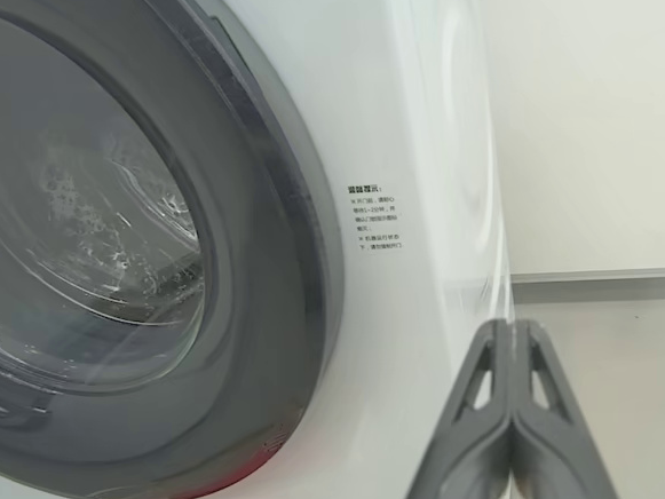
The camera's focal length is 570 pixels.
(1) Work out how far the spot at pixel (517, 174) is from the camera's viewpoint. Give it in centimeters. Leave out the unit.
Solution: 90.3
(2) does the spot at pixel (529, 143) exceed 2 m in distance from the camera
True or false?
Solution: false
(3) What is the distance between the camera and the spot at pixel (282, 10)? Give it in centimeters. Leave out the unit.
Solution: 31.4
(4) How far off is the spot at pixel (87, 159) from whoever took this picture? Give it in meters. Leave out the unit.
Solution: 0.445
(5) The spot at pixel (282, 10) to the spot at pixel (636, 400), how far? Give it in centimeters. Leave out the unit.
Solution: 69.1
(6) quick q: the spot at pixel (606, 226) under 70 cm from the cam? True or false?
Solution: false
